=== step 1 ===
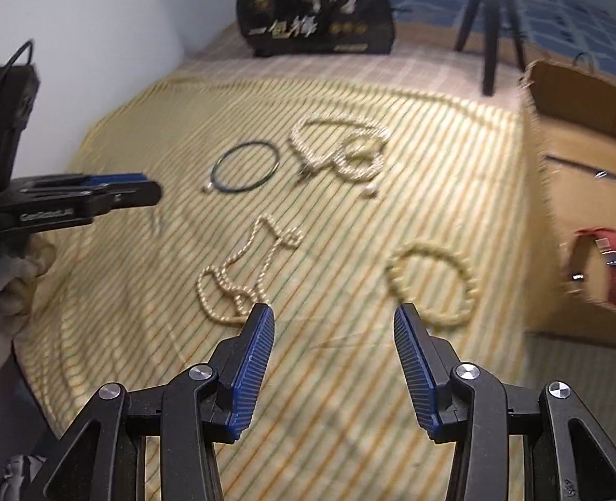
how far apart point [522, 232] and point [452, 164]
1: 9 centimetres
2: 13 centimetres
1

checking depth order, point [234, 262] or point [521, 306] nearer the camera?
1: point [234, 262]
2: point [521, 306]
2

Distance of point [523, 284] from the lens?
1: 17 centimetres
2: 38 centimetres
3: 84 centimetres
1

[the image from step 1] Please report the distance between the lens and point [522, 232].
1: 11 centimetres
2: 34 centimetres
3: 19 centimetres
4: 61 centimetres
3

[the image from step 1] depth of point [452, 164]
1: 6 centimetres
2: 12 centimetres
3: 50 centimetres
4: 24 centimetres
4

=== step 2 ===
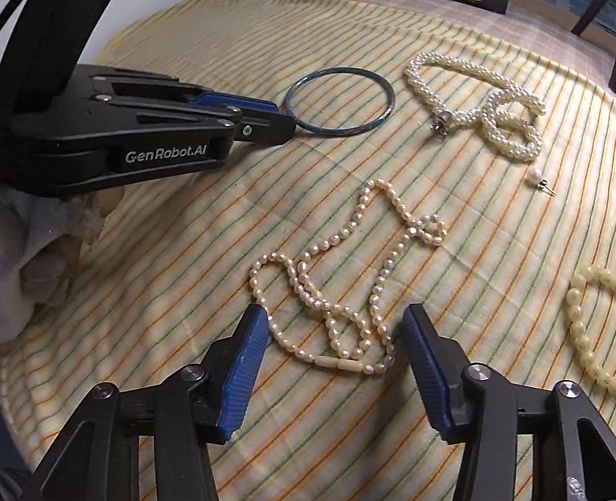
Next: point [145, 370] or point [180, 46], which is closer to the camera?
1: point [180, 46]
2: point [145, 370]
2

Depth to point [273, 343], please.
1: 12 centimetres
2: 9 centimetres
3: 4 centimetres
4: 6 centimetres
1

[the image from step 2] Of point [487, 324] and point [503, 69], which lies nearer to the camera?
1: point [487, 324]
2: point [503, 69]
1

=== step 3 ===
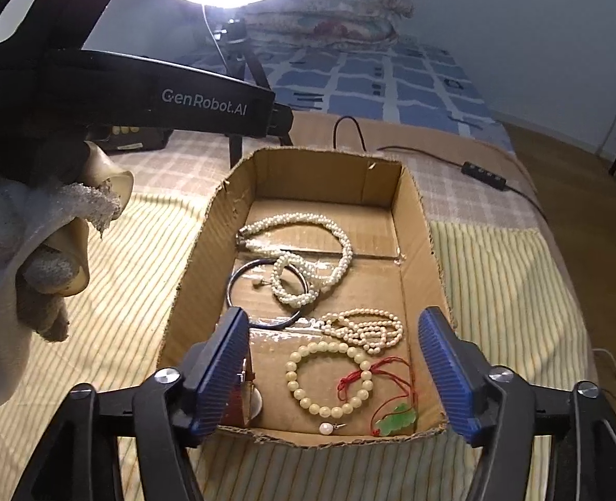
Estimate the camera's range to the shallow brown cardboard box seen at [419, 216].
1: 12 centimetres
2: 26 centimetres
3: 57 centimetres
2

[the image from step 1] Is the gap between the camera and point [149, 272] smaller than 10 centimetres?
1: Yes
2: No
2

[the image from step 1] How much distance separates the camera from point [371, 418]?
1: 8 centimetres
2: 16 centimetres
2

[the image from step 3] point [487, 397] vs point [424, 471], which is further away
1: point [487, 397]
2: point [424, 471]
2

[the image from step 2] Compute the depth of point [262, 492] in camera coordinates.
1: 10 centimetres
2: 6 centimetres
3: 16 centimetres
1

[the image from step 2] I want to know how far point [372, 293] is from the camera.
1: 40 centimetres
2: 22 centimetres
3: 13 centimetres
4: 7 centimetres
3

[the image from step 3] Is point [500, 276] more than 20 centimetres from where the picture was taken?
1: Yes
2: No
1

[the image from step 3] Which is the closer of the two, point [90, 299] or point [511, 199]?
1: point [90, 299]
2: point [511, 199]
1

